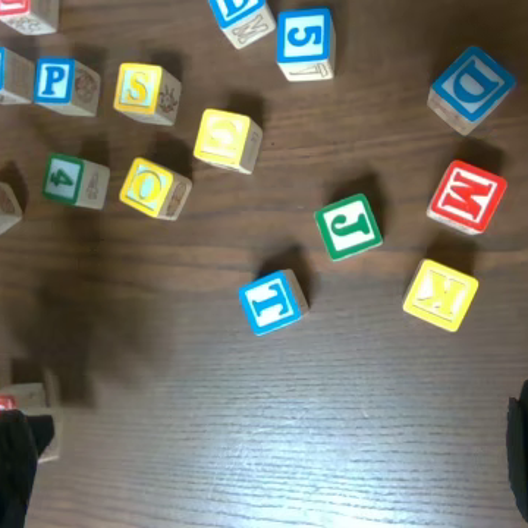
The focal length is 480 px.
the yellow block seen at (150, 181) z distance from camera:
29.6 centimeters
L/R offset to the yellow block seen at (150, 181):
6.8 centimeters to the left
